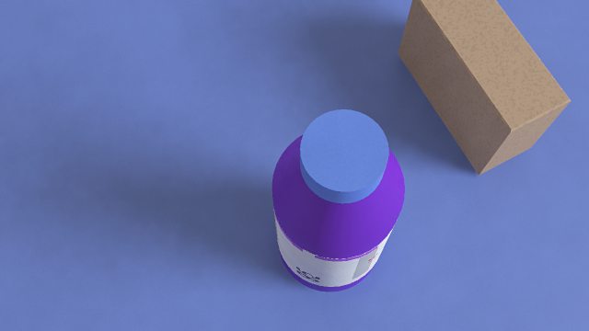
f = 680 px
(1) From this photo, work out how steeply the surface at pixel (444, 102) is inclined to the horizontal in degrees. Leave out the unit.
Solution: 90
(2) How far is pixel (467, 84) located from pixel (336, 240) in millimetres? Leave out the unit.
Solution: 117
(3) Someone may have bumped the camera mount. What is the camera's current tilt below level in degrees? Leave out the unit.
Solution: 70
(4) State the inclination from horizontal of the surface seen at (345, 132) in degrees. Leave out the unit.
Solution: 0
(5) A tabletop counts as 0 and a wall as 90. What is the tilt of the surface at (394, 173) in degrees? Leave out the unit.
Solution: 63
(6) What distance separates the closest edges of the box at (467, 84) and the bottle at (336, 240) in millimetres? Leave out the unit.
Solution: 61
